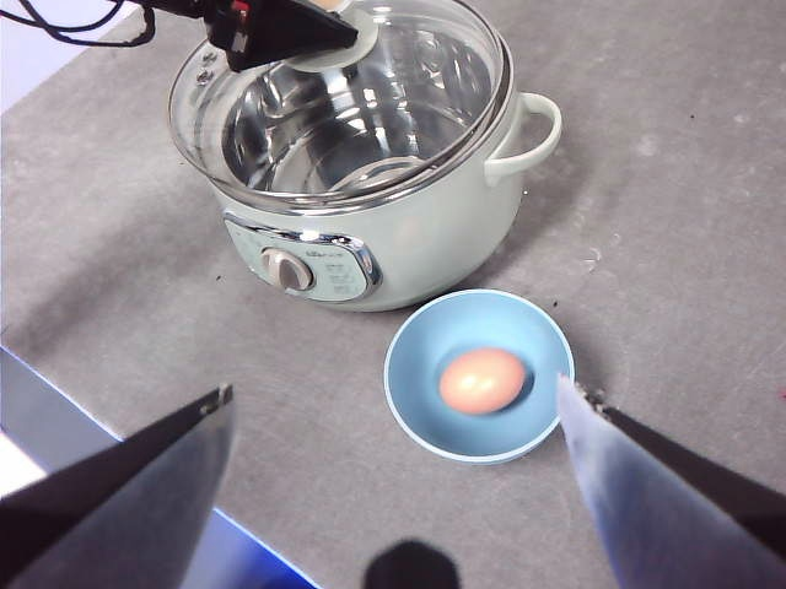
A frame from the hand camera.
**Question:** Once the image is turned upside down by a half-turn rotation, is the lid on the right or left of the egg seen at (482, 381)?
(A) right (B) left
**Answer:** A

**Question:** If motion from the lid's position to the egg seen at (482, 381)'s position continued one more equal step, would it end up to the right or left of the egg seen at (482, 381)?
(A) left (B) right
**Answer:** B

**Question:** If y coordinates were measured upward from the bottom edge of the photo, which of the lid or the egg seen at (482, 381) would have the larger y?
(A) the lid (B) the egg
**Answer:** A

**Question:** Turn the image a quarter turn counterclockwise. Which of the egg seen at (482, 381) or the lid would then be further left?
(A) the lid (B) the egg
**Answer:** A

